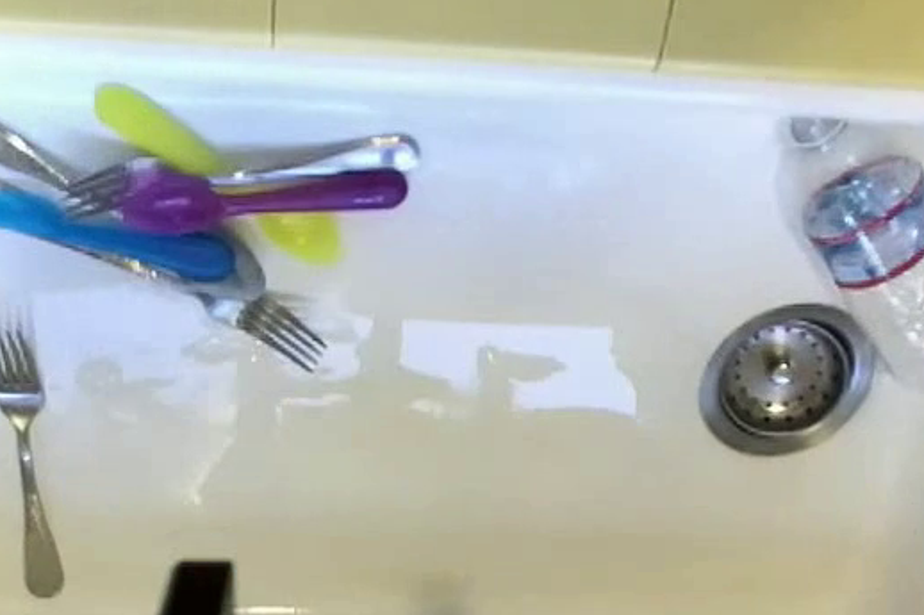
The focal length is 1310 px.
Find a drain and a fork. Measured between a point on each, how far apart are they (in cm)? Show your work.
Drain: pixel (787, 375), depth ≈ 82.3 cm
Fork: pixel (16, 378), depth ≈ 77.1 cm
Offset in the image plane ≈ 47.2 cm
Depth offset = 82.3 − 77.1 = 5.2 cm
Distance = √(offset in the image plane² + depth offset²) = √(47.2² + 5.2²) = 47.5 cm
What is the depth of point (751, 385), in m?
0.826
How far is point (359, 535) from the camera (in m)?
0.866
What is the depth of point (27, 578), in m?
0.853
